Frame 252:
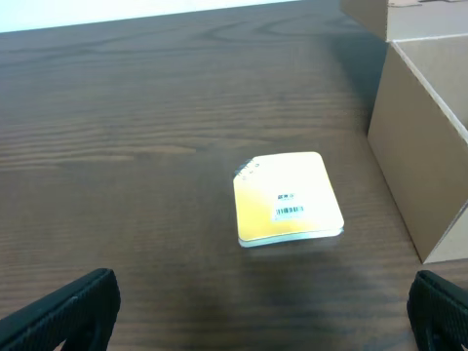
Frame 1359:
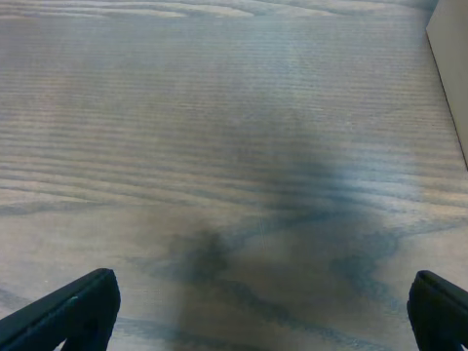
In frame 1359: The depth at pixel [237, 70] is 254 mm.
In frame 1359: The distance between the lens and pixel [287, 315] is 171 mm.
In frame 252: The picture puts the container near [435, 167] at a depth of 185 mm.
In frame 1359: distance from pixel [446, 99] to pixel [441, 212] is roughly 90 mm
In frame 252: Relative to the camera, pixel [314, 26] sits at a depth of 471 mm.
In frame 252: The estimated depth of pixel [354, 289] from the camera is 211 mm.
